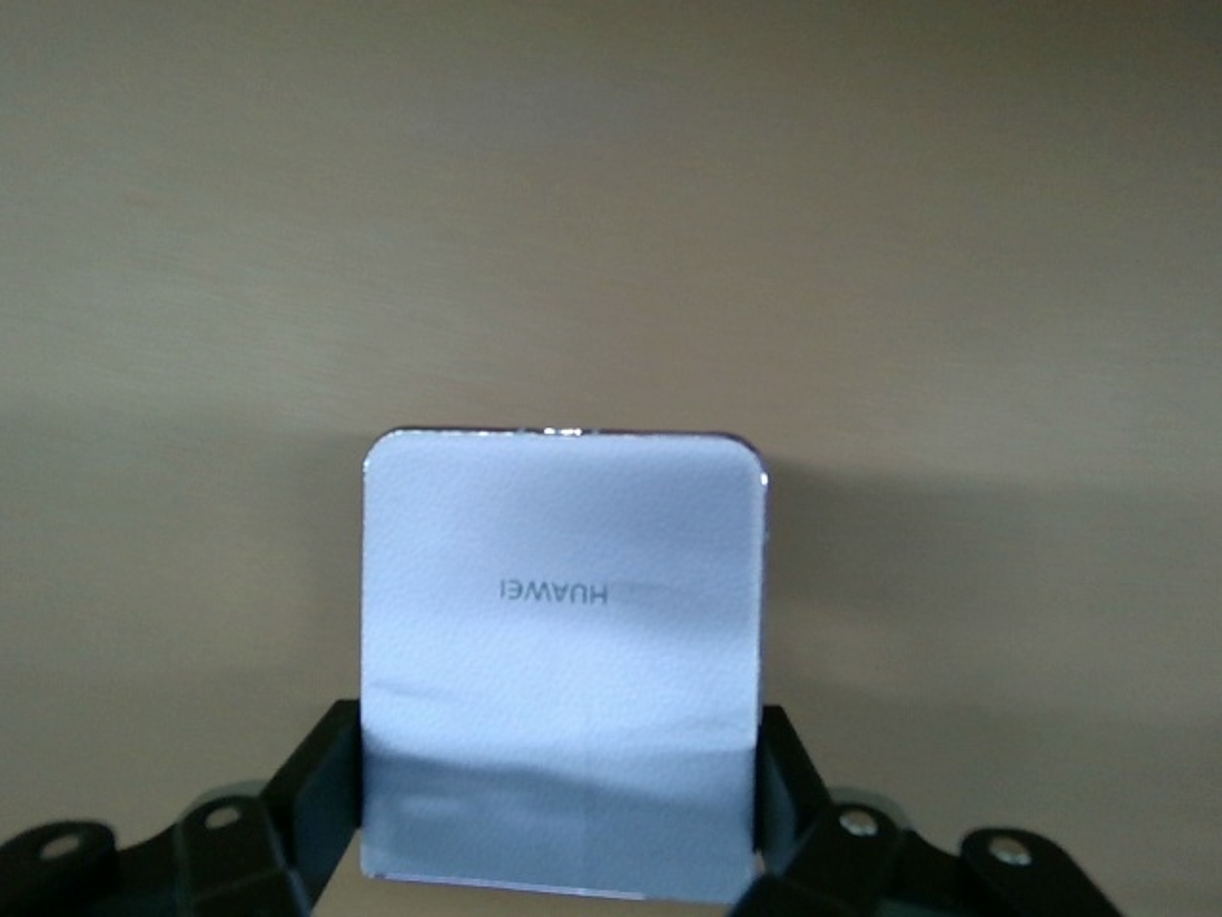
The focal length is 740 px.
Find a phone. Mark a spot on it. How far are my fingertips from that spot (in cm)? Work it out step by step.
Where the fingertips would meet: pixel (567, 730), depth ≈ 16.4 cm
Phone: pixel (562, 581), depth ≈ 13.1 cm
Forward = object depth - fingertip depth = 13.1 - 16.4 = -3.3 cm
Right of the fingertips ≈ 0.1 cm
Down from the fingertips ≈ -3.8 cm
Total distance = sqrt(forward^2 + right^2 + down^2) = sqrt((-3.3)^2 + 0.1^2 + (-3.8)^2) = 5.0 cm
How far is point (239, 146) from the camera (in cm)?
16.9
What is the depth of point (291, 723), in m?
0.176
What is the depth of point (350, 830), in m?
0.142
